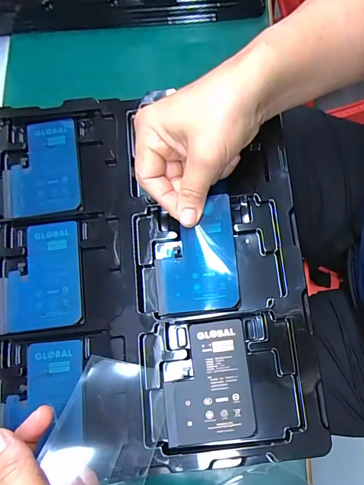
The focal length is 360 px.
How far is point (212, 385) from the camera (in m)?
0.279
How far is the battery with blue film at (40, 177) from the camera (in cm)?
32.3
